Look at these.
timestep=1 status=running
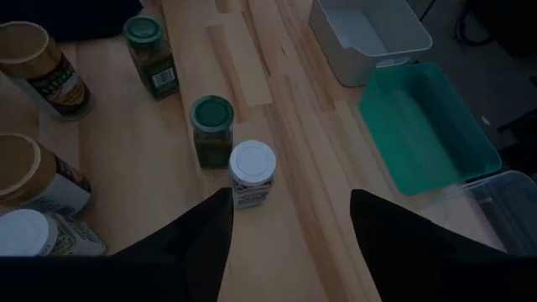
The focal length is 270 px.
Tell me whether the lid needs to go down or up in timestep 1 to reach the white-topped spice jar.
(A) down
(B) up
A
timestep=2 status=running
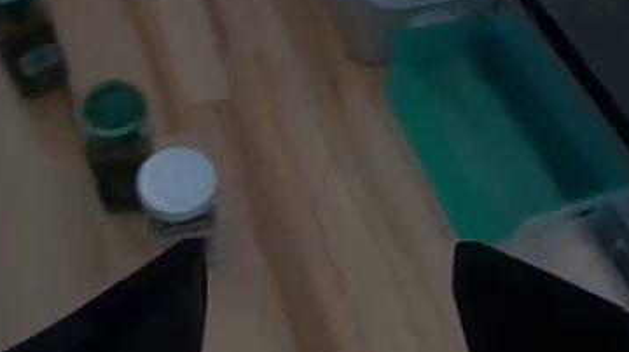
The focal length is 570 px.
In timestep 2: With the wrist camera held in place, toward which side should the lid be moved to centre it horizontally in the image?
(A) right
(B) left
A
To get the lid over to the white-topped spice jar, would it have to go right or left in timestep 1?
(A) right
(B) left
B
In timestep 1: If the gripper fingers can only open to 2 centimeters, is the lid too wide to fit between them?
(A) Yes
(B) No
A
